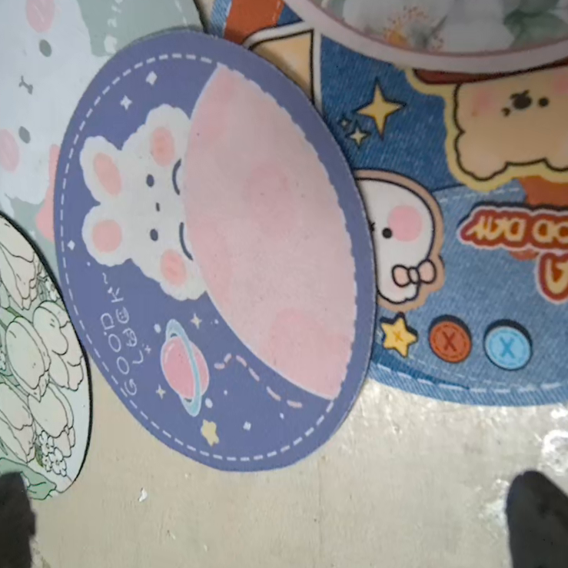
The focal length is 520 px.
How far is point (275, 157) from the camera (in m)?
0.194
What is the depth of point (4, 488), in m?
0.088
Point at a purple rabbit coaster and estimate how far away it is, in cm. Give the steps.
Position in the image: (219, 251)
Endpoints: (178, 32), (251, 470)
Apparent span = sqrt((251 - 178)^2 + (470 - 32)^2) = 444 px
Real span: about 17.7 cm
Depth = focal length * real span / apparent span = 520 * 17.7 / 444 = 20.7 cm
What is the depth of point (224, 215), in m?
0.215
